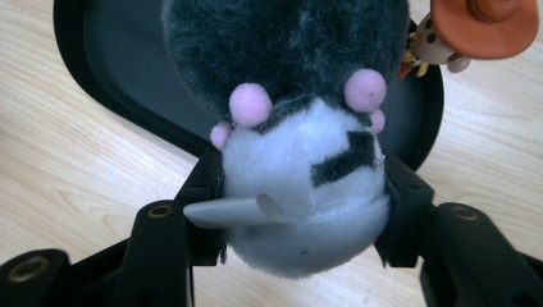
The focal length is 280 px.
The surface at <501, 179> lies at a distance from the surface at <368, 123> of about 21 cm.
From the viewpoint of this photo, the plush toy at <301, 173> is 6 cm away.
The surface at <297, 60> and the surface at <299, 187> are 3 cm apart.
